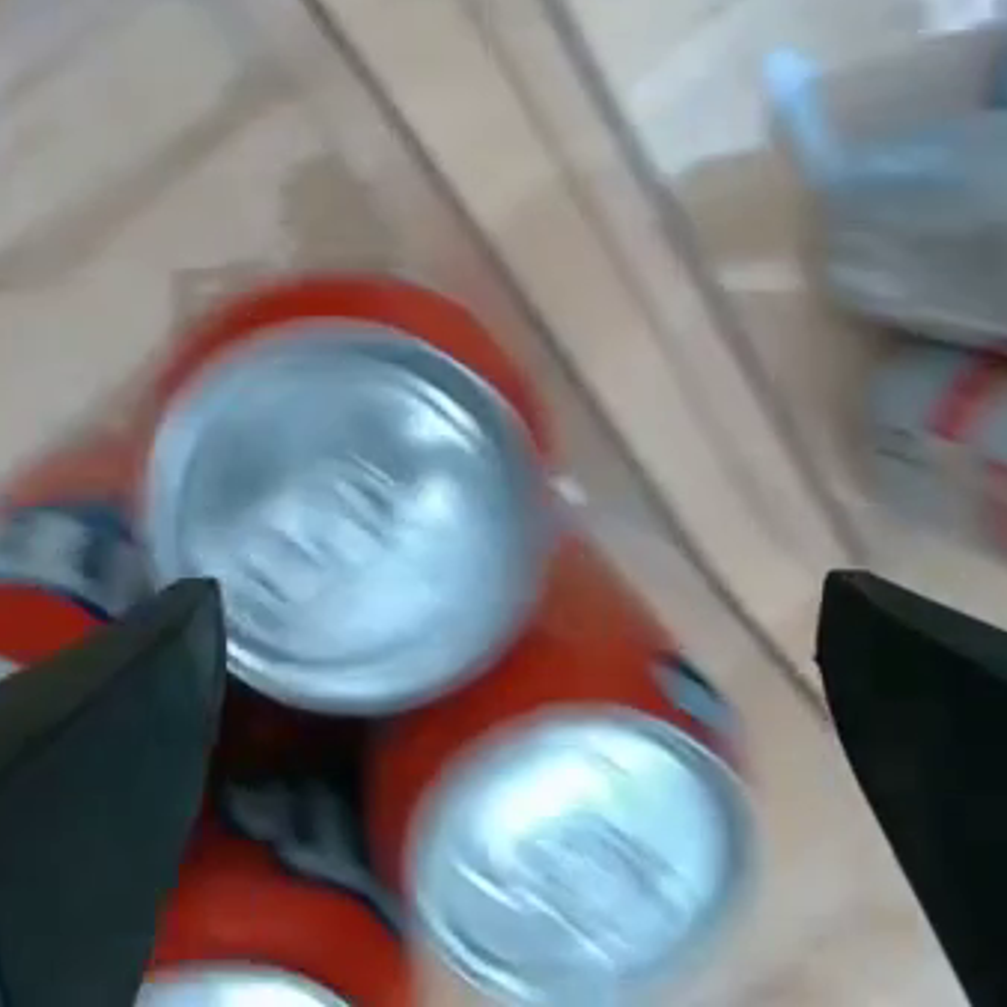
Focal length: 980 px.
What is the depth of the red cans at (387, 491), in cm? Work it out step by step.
True size ≈ 5.9 cm
Endpoints: (140, 515), (543, 476)
Apparent size = √((543 - 140)² + (515 - 476)²) = 405 px
Depth = focal length · true size / apparent size = 980 · 5.9 / 405 = 14.3 cm
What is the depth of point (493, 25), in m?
0.234
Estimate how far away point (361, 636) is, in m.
0.149
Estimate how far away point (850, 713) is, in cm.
10.9
